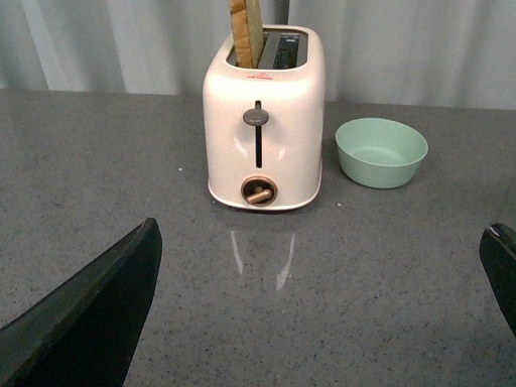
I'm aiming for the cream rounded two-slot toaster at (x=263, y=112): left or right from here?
Left.

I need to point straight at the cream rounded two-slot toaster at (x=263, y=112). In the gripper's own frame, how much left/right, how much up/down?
0.025m to the left / 0.086m down.

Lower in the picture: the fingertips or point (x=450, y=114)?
The fingertips.

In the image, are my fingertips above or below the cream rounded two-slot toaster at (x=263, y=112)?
Below.

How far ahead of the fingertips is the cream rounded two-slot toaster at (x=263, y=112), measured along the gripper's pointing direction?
0.263m.

